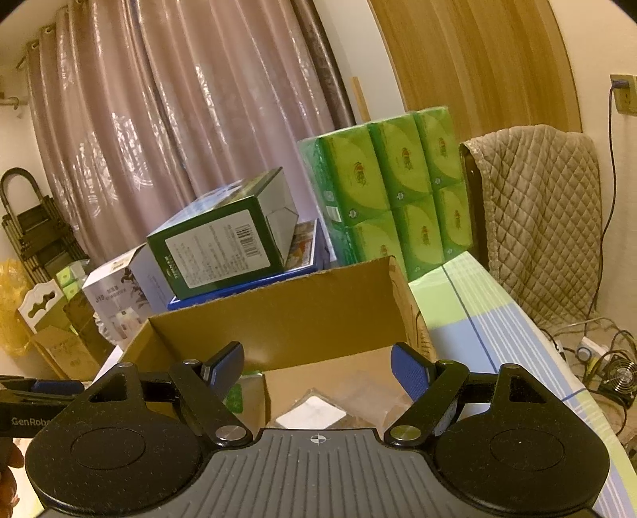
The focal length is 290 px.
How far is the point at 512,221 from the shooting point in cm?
51.1

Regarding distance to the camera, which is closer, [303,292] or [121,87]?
[303,292]

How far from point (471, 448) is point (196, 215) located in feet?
1.423

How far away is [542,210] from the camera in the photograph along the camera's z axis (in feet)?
1.640

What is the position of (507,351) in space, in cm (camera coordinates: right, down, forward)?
(22.3, 8.8, 29.1)

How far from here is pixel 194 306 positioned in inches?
13.54

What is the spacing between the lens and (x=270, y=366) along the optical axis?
1.274 feet

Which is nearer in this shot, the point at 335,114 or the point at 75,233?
the point at 335,114

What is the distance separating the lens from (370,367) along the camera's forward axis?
347mm

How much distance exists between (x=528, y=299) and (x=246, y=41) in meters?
1.479

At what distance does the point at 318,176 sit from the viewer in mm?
405

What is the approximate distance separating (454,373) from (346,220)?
1.130 feet

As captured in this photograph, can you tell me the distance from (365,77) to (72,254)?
1.943 m

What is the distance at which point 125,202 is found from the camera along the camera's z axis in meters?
1.368

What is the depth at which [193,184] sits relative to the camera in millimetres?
1323

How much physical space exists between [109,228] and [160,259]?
55.58 inches

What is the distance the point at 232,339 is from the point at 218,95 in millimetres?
1269

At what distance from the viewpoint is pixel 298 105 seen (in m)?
1.185

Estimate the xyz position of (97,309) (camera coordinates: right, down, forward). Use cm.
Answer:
(-44.5, 6.8, 48.0)

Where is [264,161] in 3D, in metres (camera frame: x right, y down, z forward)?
(-0.253, -0.552, 1.344)

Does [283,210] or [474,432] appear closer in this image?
[474,432]

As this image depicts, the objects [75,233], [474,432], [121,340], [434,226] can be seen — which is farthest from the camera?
[75,233]

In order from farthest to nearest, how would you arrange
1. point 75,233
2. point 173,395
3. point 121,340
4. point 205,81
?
point 75,233 > point 205,81 > point 121,340 > point 173,395
